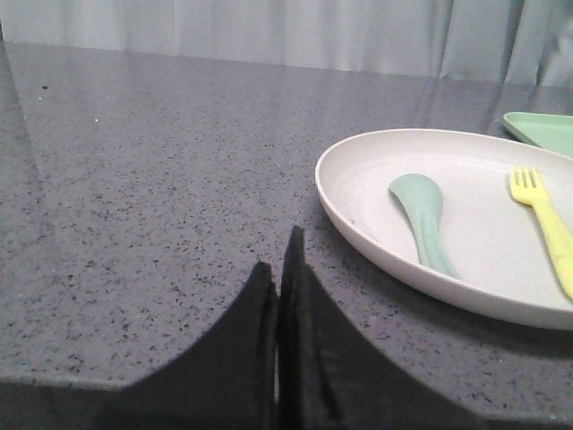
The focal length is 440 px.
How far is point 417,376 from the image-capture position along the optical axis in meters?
0.187

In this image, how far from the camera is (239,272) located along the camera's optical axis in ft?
0.787

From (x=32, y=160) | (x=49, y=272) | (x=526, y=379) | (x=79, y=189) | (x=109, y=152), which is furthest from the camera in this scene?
(x=109, y=152)

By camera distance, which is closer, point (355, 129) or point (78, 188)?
point (78, 188)

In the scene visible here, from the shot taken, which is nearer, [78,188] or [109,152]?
[78,188]

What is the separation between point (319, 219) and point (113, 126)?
0.792 ft

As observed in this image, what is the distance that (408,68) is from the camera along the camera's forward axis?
74.2 cm

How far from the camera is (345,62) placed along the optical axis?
29.17 inches

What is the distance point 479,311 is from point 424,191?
0.112 meters

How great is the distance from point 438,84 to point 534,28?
176 millimetres

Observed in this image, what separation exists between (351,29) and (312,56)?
0.075 m

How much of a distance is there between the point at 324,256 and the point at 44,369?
0.487ft

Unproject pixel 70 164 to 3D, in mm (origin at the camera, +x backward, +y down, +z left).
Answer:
(-344, -24, 169)

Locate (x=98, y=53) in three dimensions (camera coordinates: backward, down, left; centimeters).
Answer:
(-71.8, -23.0, 30.5)

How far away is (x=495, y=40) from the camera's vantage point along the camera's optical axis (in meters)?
0.712

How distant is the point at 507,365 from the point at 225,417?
183 mm

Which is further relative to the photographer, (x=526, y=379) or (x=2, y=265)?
(x=2, y=265)

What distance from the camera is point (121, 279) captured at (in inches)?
9.01

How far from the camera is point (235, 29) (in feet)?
2.367

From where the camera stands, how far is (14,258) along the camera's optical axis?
239 millimetres

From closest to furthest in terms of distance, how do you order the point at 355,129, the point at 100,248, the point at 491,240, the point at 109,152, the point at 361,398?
the point at 361,398
the point at 100,248
the point at 491,240
the point at 109,152
the point at 355,129

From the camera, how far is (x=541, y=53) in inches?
28.35

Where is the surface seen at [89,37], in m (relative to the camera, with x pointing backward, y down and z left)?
(-0.735, -0.262, 0.327)
